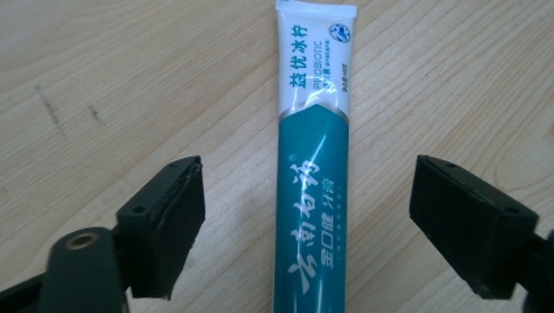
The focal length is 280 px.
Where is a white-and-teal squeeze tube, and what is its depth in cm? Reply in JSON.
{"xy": [316, 24], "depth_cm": 15.4}
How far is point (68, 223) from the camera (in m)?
0.15
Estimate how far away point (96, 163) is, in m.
0.16
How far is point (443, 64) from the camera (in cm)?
15.8
